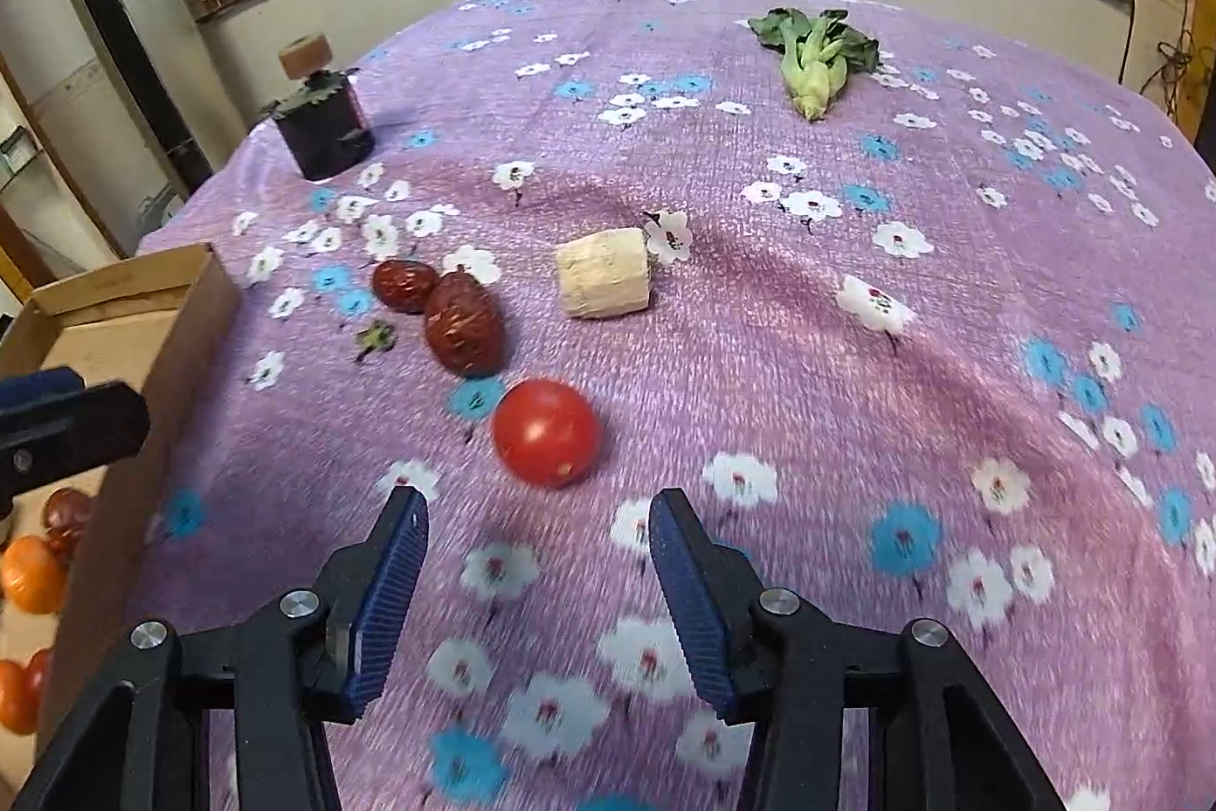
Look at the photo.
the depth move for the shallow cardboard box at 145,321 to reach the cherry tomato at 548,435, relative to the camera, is closer
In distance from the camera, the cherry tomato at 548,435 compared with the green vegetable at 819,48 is closer.
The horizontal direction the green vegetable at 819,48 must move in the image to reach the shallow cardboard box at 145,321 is left.
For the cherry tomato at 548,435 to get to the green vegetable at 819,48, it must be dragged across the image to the right.
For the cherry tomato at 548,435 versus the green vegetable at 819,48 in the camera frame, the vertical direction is down.
